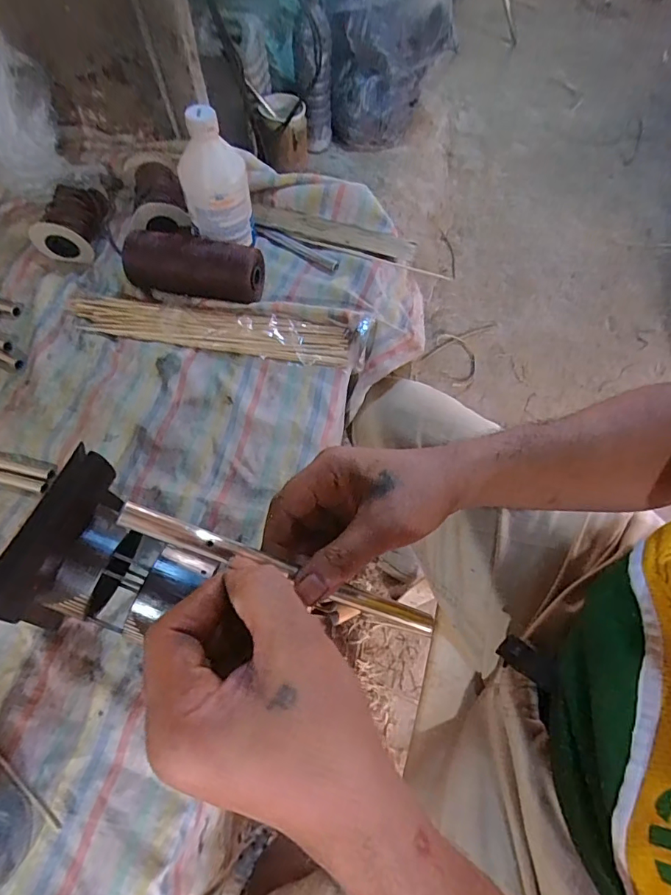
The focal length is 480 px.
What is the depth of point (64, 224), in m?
0.562
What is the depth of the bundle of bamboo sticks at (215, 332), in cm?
54.9
